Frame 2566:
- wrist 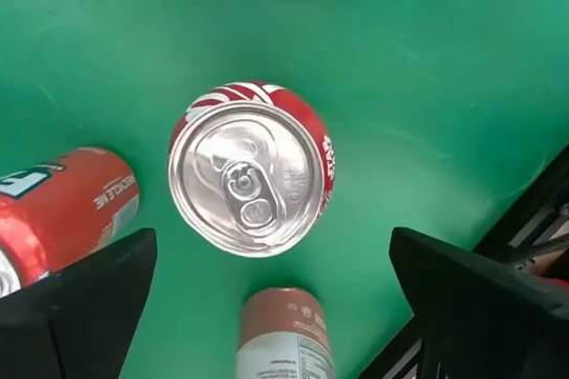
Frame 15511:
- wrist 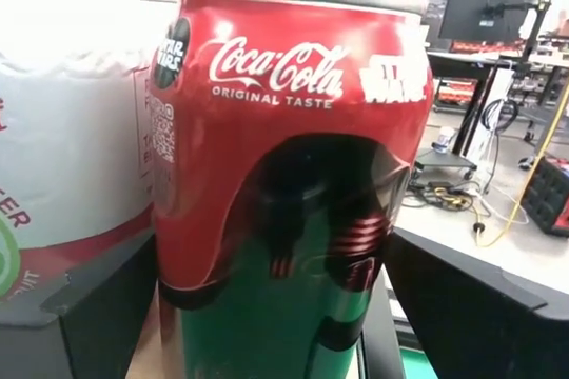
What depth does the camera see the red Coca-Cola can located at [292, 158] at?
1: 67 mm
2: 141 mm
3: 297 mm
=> 1
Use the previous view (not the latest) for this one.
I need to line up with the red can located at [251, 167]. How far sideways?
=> left by 10 mm
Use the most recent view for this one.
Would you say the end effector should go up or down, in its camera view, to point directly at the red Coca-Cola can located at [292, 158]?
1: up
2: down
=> 1
